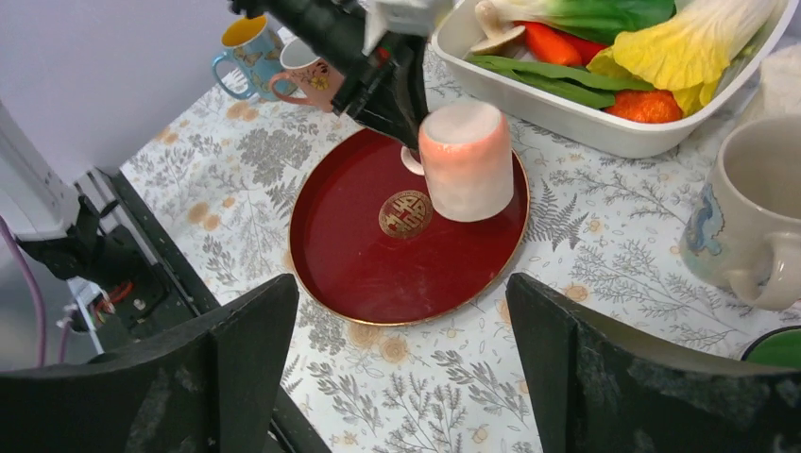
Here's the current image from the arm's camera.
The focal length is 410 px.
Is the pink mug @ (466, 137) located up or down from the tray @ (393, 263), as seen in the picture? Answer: up
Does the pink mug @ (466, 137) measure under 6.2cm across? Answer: no
